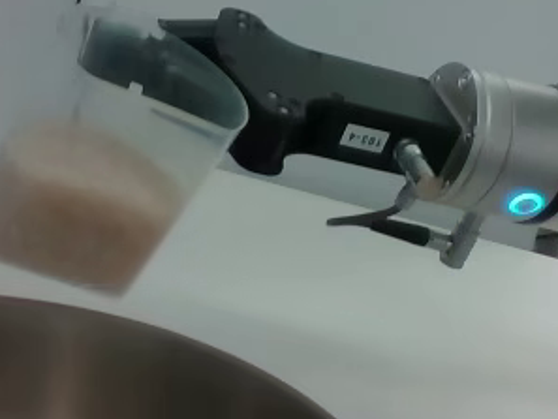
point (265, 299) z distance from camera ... 67.6 centimetres
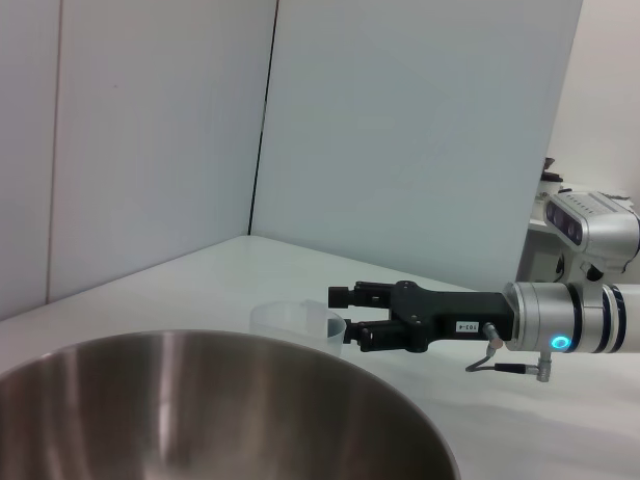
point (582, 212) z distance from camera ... 44.7 centimetres
